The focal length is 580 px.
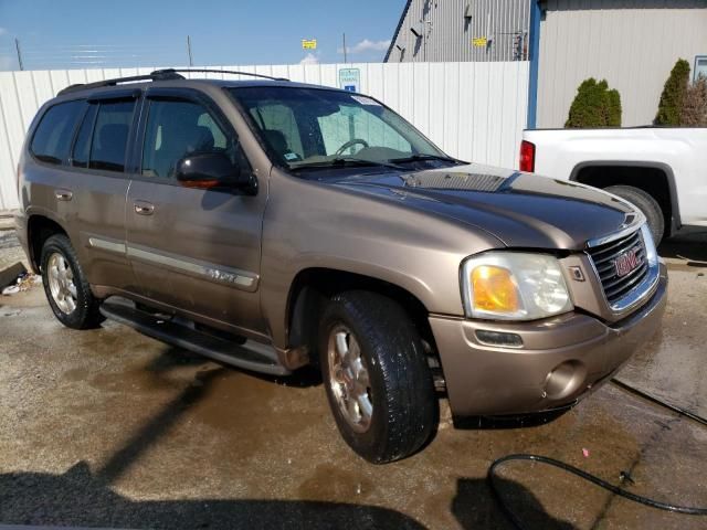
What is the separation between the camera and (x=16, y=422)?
10.5 ft

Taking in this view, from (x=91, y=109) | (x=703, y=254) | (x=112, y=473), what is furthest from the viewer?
(x=703, y=254)

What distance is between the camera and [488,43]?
14.6 metres

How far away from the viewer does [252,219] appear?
2875mm

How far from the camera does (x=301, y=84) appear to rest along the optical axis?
12.3ft

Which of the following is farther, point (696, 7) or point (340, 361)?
point (696, 7)

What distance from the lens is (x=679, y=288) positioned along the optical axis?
5301mm

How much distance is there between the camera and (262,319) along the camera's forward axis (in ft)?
9.73

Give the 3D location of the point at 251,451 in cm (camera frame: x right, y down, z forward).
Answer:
(-50, 92, 286)

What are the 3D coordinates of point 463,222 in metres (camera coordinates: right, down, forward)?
(0.43, -0.17, 2.27)

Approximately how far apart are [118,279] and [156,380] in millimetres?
732

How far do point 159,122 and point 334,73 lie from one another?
7.03 m

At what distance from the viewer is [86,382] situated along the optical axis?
12.1 feet

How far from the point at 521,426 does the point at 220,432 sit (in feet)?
5.15

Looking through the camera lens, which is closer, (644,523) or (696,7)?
(644,523)

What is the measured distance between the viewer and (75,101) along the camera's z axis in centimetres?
435

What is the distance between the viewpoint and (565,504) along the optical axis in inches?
94.3

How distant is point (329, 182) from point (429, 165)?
934 mm

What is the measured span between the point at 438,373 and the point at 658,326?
112 centimetres

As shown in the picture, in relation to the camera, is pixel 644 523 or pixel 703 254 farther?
pixel 703 254

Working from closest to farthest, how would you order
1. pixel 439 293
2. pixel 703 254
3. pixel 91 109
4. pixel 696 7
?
pixel 439 293
pixel 91 109
pixel 703 254
pixel 696 7

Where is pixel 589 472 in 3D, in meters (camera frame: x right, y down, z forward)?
(1.06, 0.94, 2.62)

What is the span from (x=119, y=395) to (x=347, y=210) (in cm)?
195
